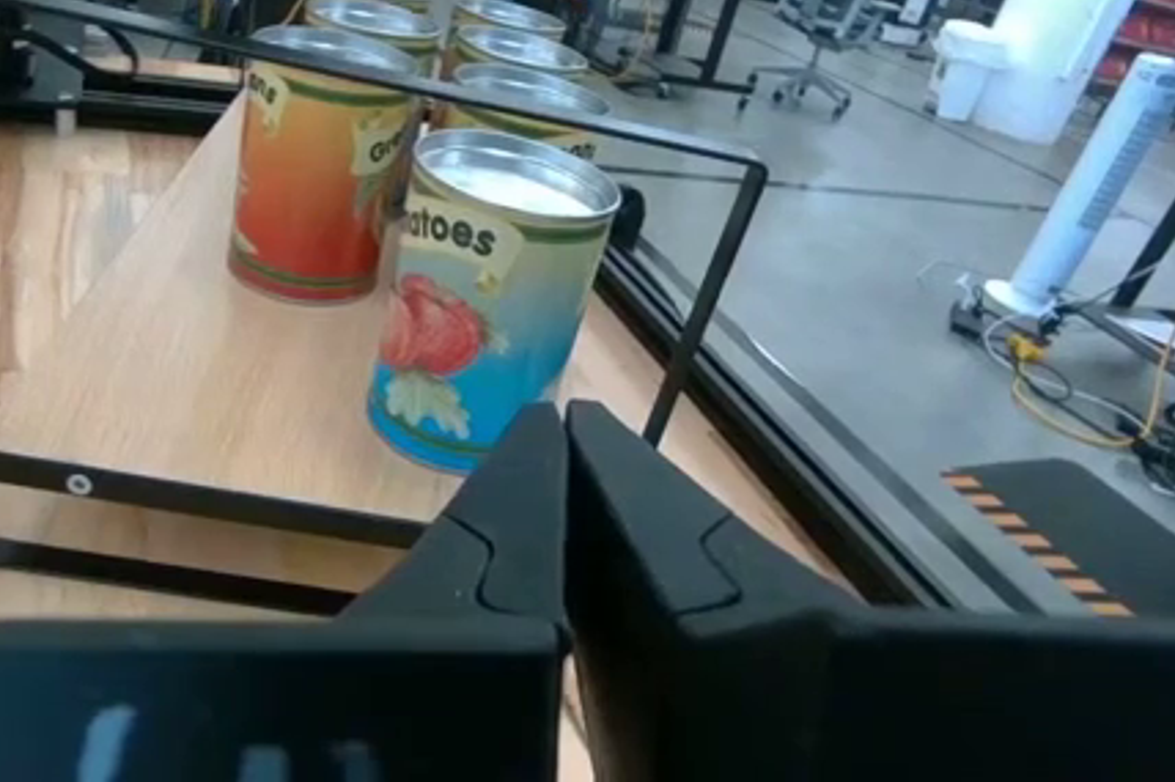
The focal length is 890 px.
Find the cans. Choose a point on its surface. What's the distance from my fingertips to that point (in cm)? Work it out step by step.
Where the fingertips would meet: at (559, 440), depth ≈ 10.9 cm
Cans: at (484, 289), depth ≈ 27.1 cm
Ahead = object depth - fingertip depth = 27.1 - 10.9 = 16.2 cm
Right of the fingertips ≈ -0.7 cm
Down from the fingertips ≈ -1.9 cm
Distance = sqrt(ahead^2 + right^2 + down^2) = sqrt(16.2^2 + (-0.7)^2 + (-1.9)^2) = 16.3 cm
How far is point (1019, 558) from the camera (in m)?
1.853
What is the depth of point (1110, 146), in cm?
287.7
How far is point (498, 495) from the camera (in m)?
0.077
